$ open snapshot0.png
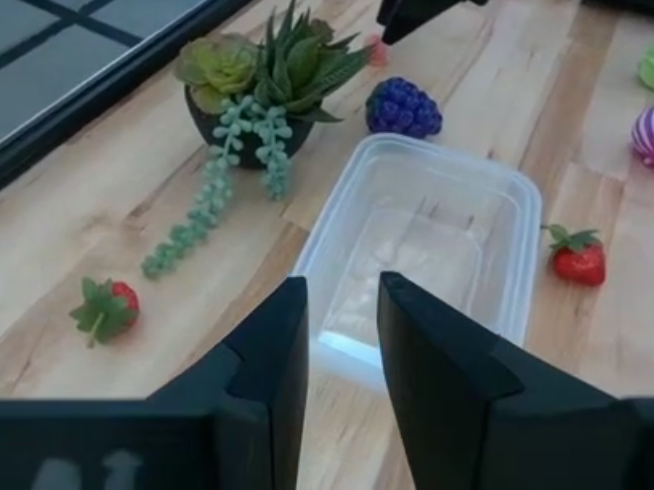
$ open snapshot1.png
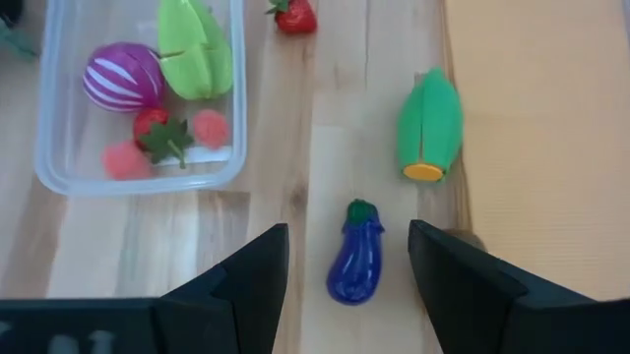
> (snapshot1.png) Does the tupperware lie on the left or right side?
left
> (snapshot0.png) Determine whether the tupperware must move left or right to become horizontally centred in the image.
left
